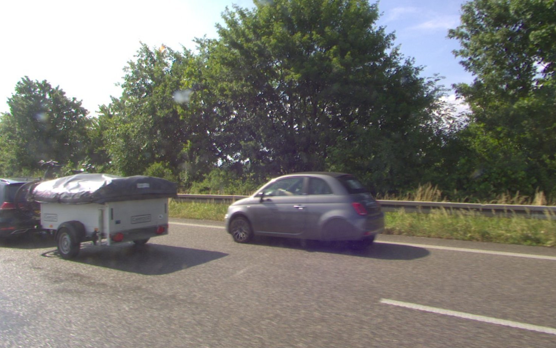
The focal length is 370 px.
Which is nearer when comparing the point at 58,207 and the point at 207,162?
the point at 58,207

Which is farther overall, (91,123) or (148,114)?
(91,123)

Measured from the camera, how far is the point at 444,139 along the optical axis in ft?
41.8

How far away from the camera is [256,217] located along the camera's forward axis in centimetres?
803

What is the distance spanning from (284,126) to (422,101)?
618 cm

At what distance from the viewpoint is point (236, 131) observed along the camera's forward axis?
1836 cm

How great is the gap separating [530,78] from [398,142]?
4793 millimetres

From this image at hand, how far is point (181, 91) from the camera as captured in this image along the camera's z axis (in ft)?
68.7

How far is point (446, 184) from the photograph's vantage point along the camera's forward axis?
40.9 feet

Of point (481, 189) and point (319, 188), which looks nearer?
point (319, 188)

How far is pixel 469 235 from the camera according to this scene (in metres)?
8.64

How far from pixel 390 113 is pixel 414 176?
7.82ft

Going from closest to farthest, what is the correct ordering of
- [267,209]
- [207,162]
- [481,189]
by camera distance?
[267,209] < [481,189] < [207,162]

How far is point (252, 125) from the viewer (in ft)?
56.6

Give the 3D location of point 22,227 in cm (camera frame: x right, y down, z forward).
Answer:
(-539, 109, 781)

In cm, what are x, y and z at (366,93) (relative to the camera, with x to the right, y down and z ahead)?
(368, -321, 1547)

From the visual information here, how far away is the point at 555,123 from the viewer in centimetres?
1210

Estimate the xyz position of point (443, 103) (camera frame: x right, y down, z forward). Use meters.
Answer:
(5.78, -2.35, 13.08)

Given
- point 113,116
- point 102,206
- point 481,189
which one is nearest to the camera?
point 102,206

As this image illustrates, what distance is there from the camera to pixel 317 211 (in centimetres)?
715

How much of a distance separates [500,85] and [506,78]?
2.53 feet

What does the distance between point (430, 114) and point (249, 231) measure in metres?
8.78

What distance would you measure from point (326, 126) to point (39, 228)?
10.7 metres
